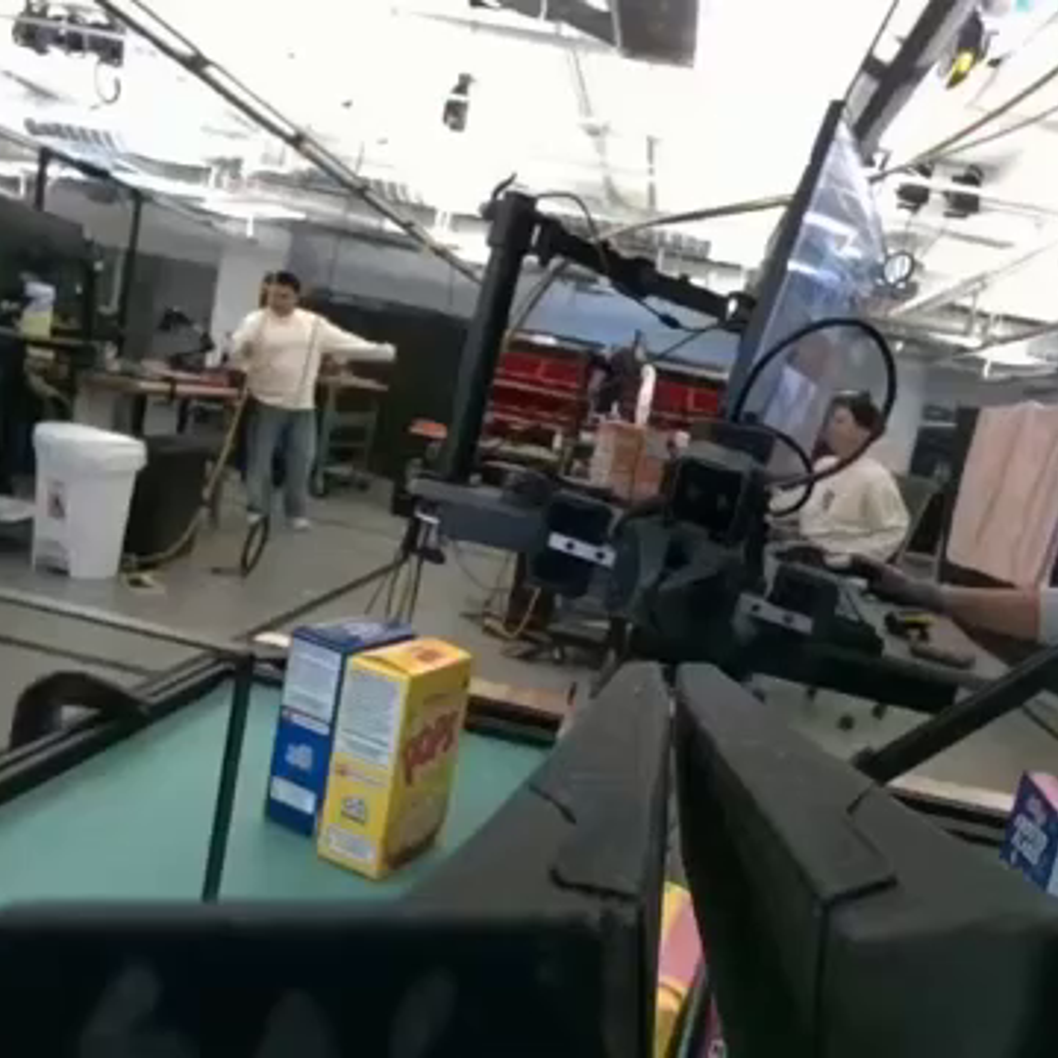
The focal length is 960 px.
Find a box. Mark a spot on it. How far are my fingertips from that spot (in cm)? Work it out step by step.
Where the fingertips would meet: pixel (672, 705), depth ~ 11.0 cm
Box: pixel (409, 680), depth ~ 52.1 cm
Forward = object depth - fingertip depth = 52.1 - 11.0 = 41.1 cm
Right of the fingertips ~ -10.5 cm
Down from the fingertips ~ 5.8 cm
Total distance = sqrt(forward**2 + right**2 + down**2) = sqrt(41.1**2 + (-10.5)**2 + 5.8**2) = 42.8 cm
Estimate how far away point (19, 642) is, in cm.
307.3
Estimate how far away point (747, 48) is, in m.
3.761
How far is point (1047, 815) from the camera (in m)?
0.520
